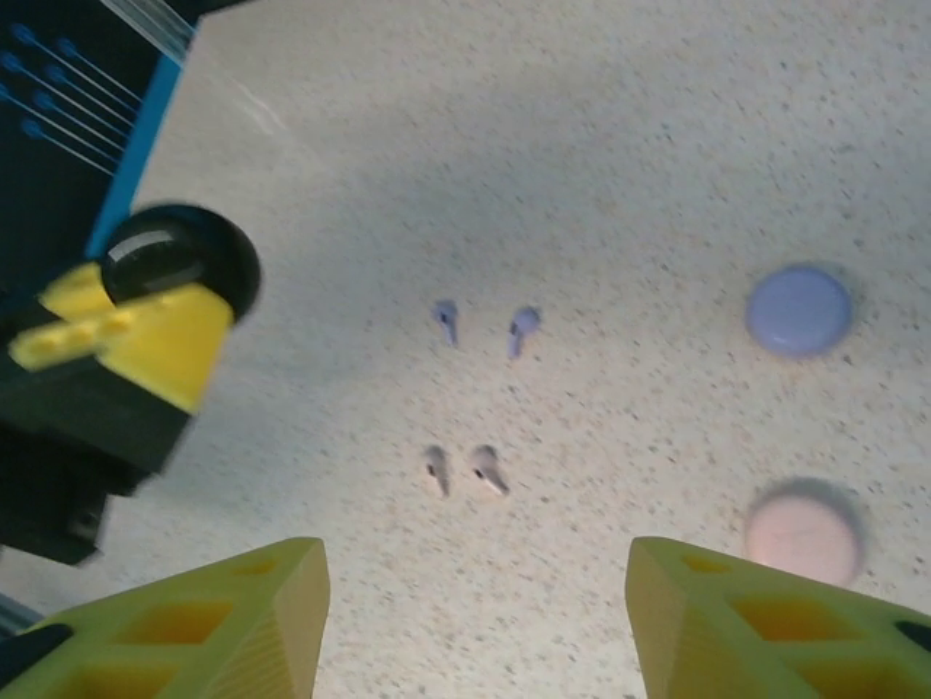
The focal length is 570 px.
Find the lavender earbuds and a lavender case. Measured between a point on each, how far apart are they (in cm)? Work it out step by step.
Lavender earbuds: at (445, 318), depth ≈ 41.5 cm
Lavender case: at (799, 309), depth ≈ 29.4 cm
Offset across the image ≈ 18.9 cm
Depth offset = 41.5 − 29.4 = 12.1 cm
Straight-line distance = √(offset across the image² + depth offset²) = √(18.9² + 12.1²) = 22.4 cm
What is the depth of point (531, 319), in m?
0.379
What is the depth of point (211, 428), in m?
0.492
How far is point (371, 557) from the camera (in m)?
0.386
